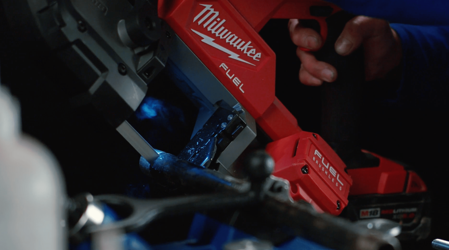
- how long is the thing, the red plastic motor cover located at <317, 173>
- approximately 10.2 centimeters
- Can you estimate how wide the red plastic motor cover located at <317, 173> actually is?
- approximately 6.6 centimeters
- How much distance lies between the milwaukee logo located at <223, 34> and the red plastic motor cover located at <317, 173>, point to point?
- approximately 18.1 centimeters
